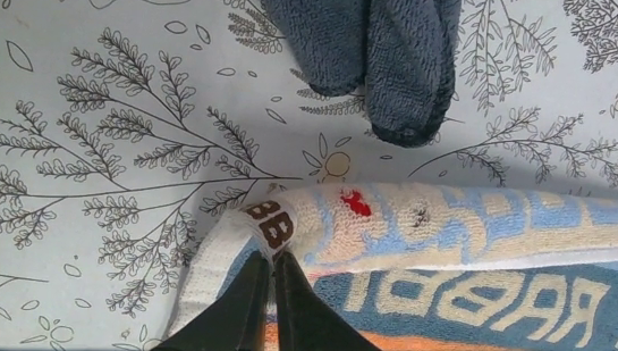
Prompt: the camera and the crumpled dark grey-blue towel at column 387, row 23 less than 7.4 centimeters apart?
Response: No.

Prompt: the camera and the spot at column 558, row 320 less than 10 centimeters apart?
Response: No.

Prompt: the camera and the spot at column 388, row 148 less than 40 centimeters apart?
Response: Yes.

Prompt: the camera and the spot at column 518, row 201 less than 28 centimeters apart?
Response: Yes.

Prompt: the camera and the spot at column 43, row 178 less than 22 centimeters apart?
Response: Yes.

